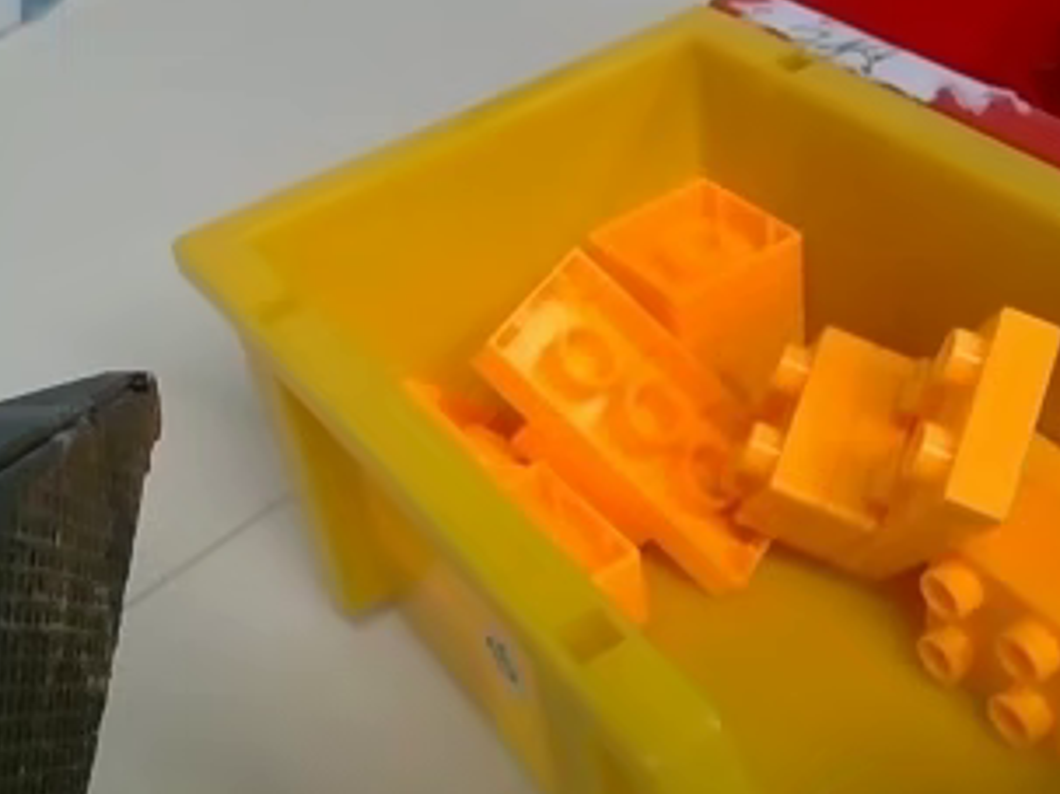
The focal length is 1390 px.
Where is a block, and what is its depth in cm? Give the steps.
Position in the image: (631, 421)
Opposite edges: (517, 313), (761, 548)
Span in the image = sqrt((761 - 517)^2 + (548 - 313)^2) = 339 px
Real span: about 6.1 cm
Depth = focal length * real span / span in the image = 1390 * 6.1 / 339 = 25.0 cm
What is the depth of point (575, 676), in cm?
15.4
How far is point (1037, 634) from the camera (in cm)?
20.3
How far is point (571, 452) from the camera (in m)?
0.248
